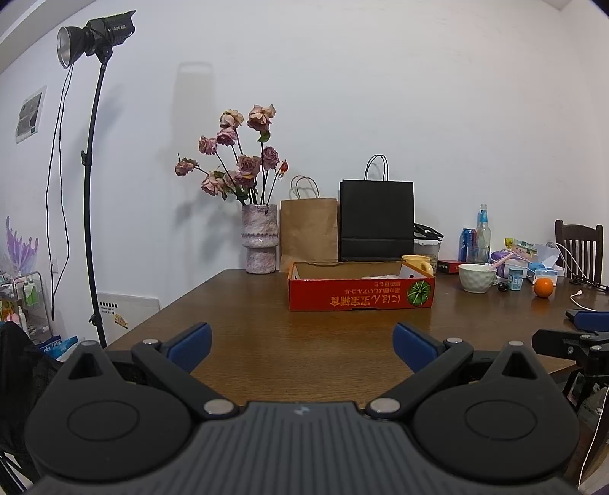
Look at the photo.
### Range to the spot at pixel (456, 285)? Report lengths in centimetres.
77.8 centimetres, roughly.

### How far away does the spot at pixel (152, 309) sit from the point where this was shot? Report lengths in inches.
The spot at pixel (152, 309) sits about 45.5 inches away.

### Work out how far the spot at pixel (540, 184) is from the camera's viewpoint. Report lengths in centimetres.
Depth: 96.2 centimetres.

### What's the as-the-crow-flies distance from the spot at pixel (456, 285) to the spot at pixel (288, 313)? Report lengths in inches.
The distance is about 21.2 inches.

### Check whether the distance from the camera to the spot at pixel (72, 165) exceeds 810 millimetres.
Yes

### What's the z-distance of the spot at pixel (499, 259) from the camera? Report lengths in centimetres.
About 72.7 centimetres.

